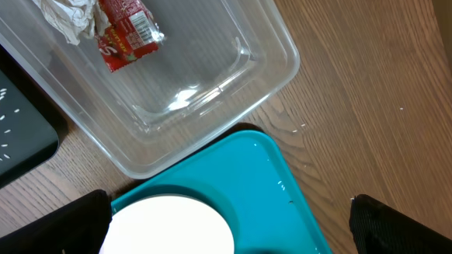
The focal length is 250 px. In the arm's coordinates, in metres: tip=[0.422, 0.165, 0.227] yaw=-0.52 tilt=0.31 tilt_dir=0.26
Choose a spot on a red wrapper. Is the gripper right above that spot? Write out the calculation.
Red wrapper: at (130, 40)
Where the gripper would land: (190, 98)
Gap right in the picture ≈ -0.062 m
Gap up in the picture ≈ 0.067 m
Picture right, in the arm's axes = (cos(yaw), sin(yaw)) = (cos(-0.52), sin(-0.52)) = (0.868, -0.497)
Picture up, in the arm's axes = (-sin(yaw), cos(yaw)) = (0.497, 0.868)
Move = gap right × picture right + gap up × picture up = -0.062 × (0.868, -0.497) + 0.067 × (0.497, 0.868) = (-0.021, 0.089) m
Goal = tip + move = (0.422, 0.165) + (-0.021, 0.089) = (0.401, 0.254) m
Distance to move = √((-0.021)² + 0.089²) = 0.091 m
Lined up (within 0.02 m)? 0.091 ≥ 0.02, so no
